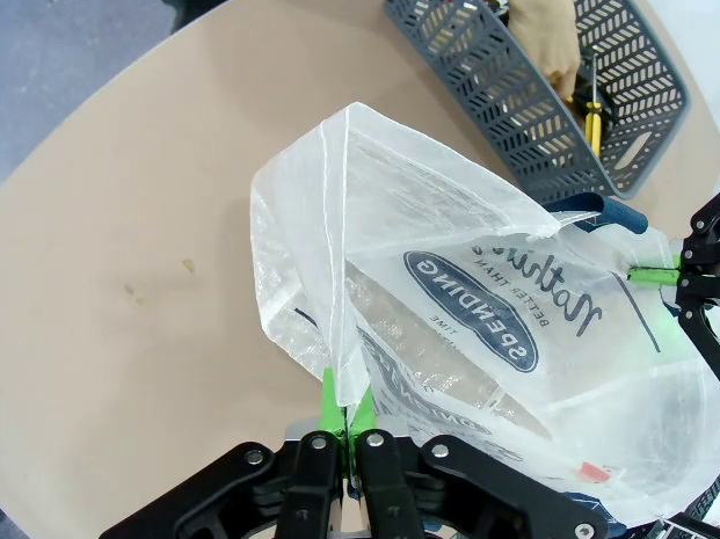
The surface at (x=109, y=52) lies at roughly 1085 mm from the camera.
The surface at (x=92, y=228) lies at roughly 322 mm from the camera.
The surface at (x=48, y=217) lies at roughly 310 mm from the camera.
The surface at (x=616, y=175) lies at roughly 307 mm from the camera.
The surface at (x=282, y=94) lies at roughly 361 mm from the camera.
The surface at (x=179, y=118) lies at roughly 339 mm from the camera.
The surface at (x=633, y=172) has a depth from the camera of 285 mm.
